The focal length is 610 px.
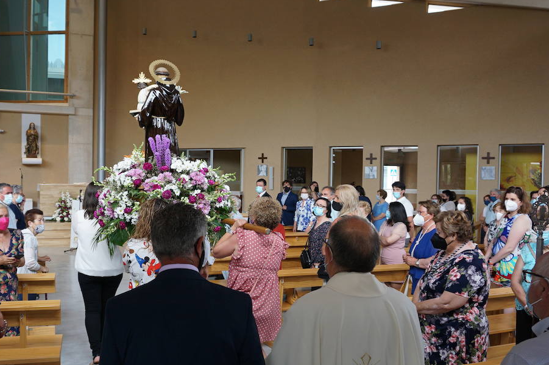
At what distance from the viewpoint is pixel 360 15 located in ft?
50.2

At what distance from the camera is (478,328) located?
134 inches

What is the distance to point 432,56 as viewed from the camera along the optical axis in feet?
48.2

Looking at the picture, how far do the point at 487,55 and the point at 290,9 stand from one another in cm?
494

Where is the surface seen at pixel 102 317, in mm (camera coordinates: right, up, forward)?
(-1304, -1023, 4512)

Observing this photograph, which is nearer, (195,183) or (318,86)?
(195,183)

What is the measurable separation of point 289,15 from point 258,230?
511 inches

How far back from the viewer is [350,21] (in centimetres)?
1542

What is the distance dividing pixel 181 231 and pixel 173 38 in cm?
1507

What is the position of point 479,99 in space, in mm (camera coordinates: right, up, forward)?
(4570, 1870, 14171)

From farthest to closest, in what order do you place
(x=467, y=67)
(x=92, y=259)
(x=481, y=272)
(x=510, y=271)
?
(x=467, y=67) > (x=510, y=271) > (x=92, y=259) > (x=481, y=272)

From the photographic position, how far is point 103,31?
1592cm

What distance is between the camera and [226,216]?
16.6 ft

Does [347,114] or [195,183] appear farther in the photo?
[347,114]

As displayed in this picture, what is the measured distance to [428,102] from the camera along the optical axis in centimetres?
1466

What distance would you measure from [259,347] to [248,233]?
81.5 inches

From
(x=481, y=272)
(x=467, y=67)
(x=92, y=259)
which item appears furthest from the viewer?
(x=467, y=67)

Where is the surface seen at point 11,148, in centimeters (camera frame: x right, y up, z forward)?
(-713, 93, 1609)

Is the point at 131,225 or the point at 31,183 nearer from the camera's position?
the point at 131,225

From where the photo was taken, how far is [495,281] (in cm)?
567

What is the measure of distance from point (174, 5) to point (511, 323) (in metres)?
13.4

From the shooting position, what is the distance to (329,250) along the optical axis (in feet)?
7.16

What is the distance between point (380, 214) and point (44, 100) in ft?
36.5
